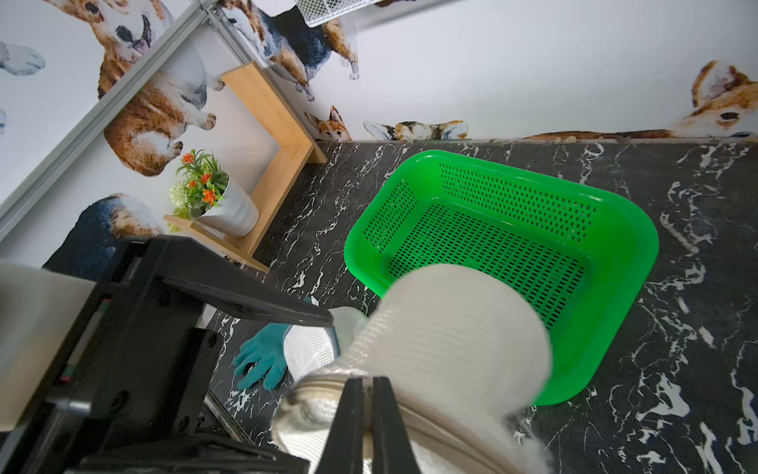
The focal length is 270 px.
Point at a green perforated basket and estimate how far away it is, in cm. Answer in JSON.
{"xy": [559, 237], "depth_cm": 41.4}
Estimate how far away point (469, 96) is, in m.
0.55
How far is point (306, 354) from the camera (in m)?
0.43
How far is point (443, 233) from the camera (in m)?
0.52
